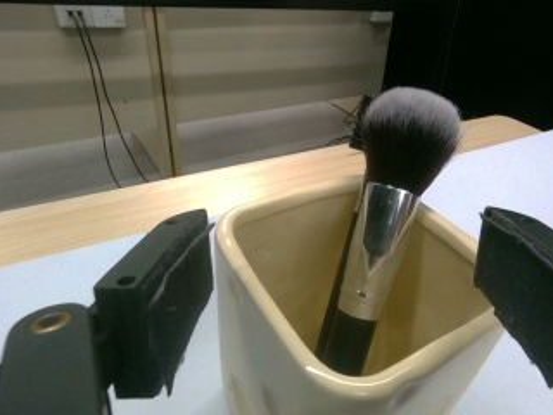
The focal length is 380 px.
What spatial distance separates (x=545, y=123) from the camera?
3.292 feet

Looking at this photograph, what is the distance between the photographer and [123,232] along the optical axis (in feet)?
1.031

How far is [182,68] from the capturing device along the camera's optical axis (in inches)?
52.01

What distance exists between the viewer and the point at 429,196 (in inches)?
13.78

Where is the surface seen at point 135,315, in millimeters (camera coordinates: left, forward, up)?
(24, 65, -18)

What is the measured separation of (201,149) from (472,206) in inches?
56.62

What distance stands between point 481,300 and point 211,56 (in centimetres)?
138.5

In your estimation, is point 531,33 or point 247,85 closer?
point 531,33

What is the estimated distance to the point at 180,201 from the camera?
1.159ft

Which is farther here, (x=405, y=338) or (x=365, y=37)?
(x=365, y=37)

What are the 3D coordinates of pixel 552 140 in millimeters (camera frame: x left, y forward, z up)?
(-380, 483, 92)

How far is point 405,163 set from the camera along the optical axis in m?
0.130

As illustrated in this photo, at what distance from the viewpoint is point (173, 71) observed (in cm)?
131.5

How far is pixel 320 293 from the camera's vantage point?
0.181m

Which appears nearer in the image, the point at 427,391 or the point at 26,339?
the point at 26,339

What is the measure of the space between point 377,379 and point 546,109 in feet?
3.968
